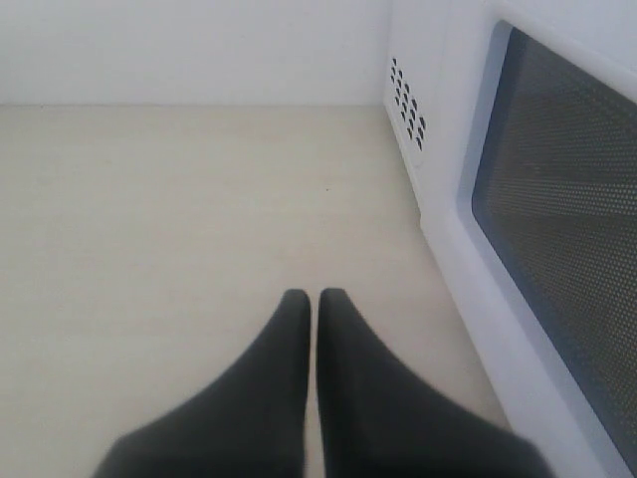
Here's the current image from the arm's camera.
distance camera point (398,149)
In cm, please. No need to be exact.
Looks like 58 centimeters.

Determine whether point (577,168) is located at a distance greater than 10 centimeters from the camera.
yes

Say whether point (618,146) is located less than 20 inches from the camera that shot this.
yes

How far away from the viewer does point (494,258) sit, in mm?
I'd say 303 millimeters.

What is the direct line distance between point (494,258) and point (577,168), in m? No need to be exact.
That's roughly 0.09 meters.

